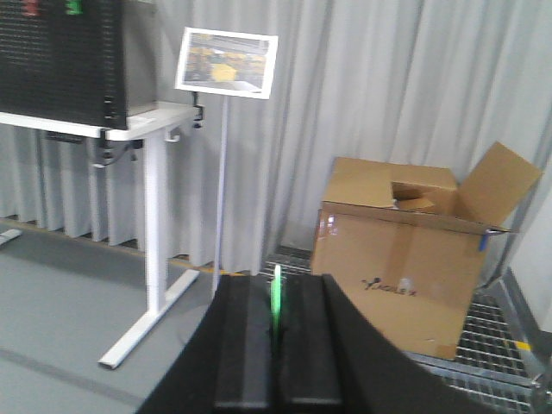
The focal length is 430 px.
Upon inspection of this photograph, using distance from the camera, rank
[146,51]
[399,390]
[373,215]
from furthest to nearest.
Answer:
[146,51]
[373,215]
[399,390]

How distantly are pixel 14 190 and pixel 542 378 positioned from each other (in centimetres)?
256.8

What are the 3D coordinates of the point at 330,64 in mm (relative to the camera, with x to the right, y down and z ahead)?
(231, -534, 1755)

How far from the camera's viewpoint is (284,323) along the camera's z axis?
96 mm

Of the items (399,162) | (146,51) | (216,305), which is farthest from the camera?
(399,162)

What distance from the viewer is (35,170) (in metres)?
2.247

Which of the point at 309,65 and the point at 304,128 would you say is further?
the point at 304,128

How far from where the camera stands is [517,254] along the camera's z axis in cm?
183.3

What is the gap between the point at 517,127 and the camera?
5.258 feet

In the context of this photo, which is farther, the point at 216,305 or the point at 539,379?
the point at 539,379

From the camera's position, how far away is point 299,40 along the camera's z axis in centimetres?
171.2

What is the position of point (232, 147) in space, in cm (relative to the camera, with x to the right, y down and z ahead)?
(-18.7, -20.6, 190.2)

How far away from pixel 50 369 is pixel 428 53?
1784mm

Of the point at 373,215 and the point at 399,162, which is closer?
the point at 373,215

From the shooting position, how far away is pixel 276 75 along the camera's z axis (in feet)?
5.719

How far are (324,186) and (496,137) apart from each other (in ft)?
2.344

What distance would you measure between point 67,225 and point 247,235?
3.274 feet

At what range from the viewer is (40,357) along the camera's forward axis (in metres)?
1.522

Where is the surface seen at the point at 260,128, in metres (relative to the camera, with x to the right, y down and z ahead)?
(-0.058, -0.282, 1.844)

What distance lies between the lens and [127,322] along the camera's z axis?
1.731 m

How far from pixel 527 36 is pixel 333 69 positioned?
694 millimetres

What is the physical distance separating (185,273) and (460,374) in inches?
48.70

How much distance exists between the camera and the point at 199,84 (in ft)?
4.354
